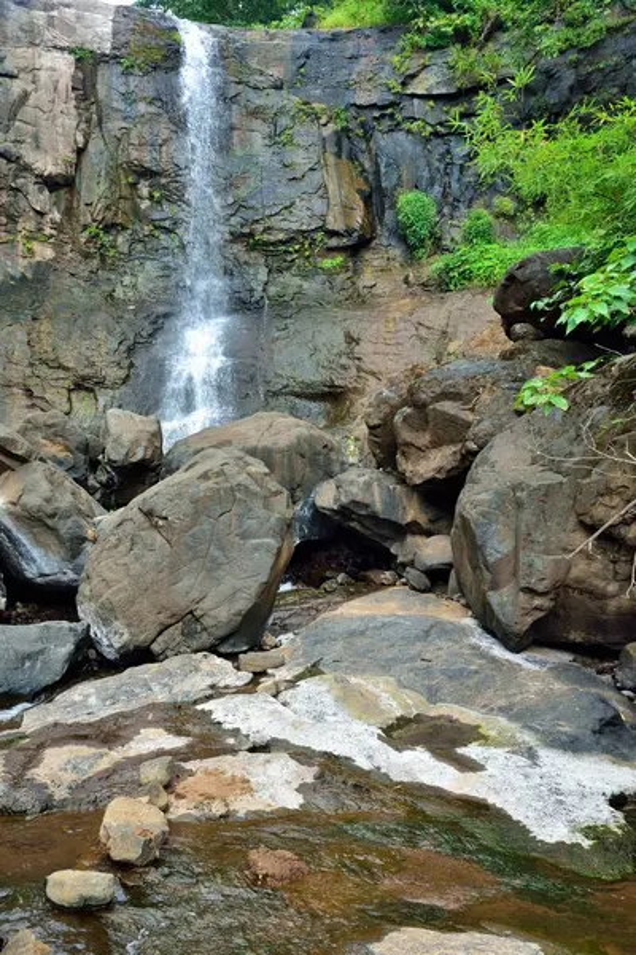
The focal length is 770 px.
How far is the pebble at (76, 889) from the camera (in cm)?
348.8
